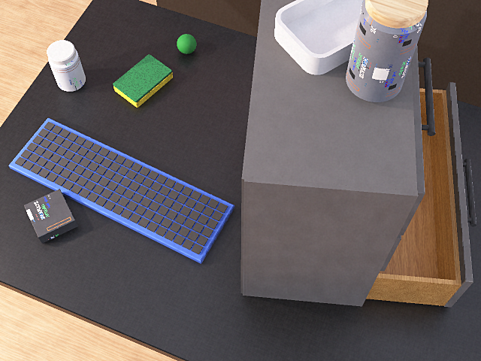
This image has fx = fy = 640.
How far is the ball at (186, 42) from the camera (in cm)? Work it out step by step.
True span ≈ 4.2 cm
Opposite edges: (179, 50), (193, 36)
Span in the image = sqrt((193 - 179)^2 + (50 - 36)^2) = 20 px
Distance = focal length * true span / span in the image = 640 * 4.2 / 20 = 134.4 cm
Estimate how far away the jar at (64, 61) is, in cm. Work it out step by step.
True span ≈ 11.0 cm
Opposite edges: (57, 40), (74, 90)
Span in the image = sqrt((74 - 57)^2 + (90 - 40)^2) = 53 px
Distance = focal length * true span / span in the image = 640 * 11.0 / 53 = 132.8 cm
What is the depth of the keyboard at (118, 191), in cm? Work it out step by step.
True span ≈ 13.0 cm
Opposite edges: (106, 216), (135, 159)
Span in the image = sqrt((135 - 106)^2 + (216 - 159)^2) = 64 px
Distance = focal length * true span / span in the image = 640 * 13.0 / 64 = 130.0 cm
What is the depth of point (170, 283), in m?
1.154
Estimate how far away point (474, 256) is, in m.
1.181
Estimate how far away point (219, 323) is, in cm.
111.7
